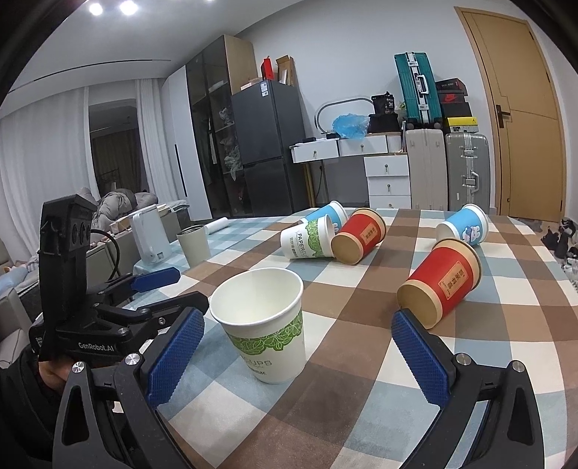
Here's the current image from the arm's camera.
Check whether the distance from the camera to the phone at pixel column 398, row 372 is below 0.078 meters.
phone not visible
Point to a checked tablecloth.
column 361, row 392
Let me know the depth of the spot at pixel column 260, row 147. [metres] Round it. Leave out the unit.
2.1
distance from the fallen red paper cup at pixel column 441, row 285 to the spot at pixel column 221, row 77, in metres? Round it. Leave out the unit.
2.9
